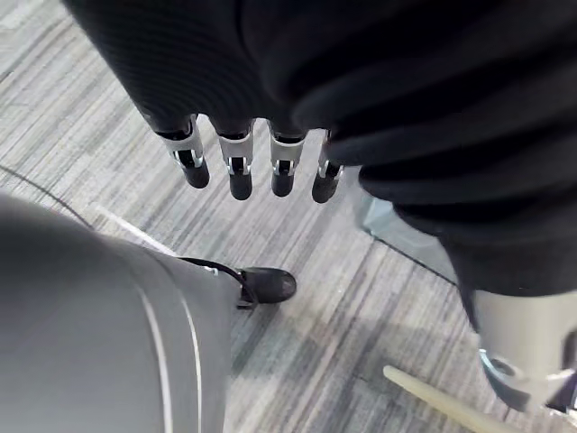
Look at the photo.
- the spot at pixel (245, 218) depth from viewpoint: 21.9 inches.
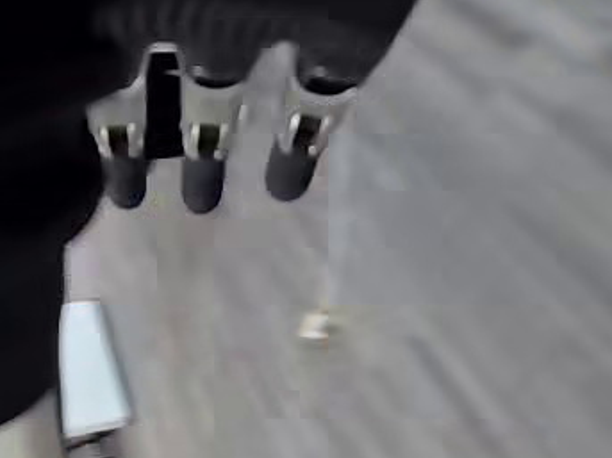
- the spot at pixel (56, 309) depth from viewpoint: 2.6 inches.
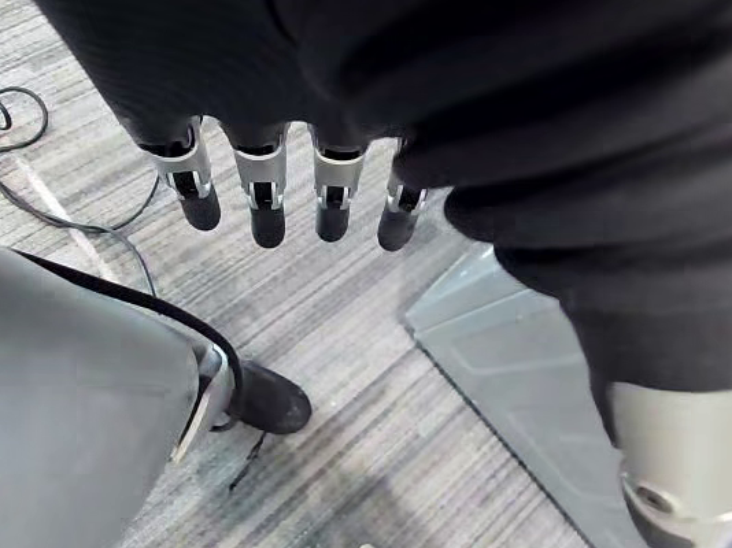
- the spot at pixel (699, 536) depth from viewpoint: 4.0 inches.
